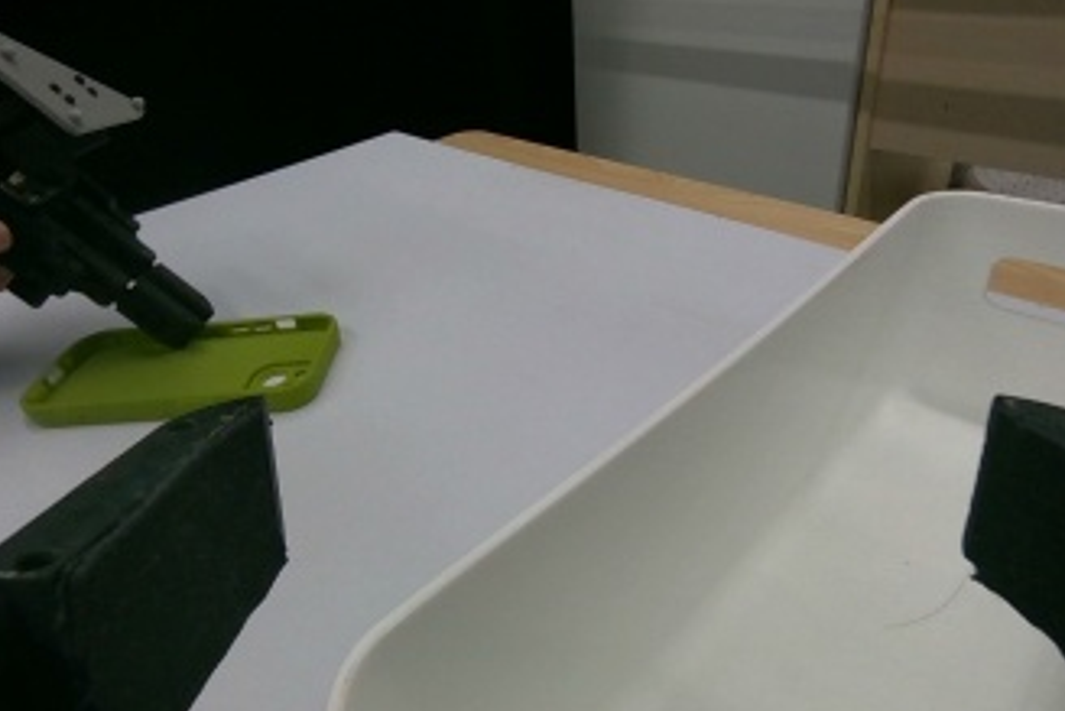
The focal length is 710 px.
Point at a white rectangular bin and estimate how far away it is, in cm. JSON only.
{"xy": [722, 608], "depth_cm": 23.1}
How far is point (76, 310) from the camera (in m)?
0.46
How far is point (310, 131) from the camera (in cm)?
118.2
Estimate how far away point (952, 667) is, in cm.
20.8
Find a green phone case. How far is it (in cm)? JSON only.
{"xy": [121, 381], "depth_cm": 37.6}
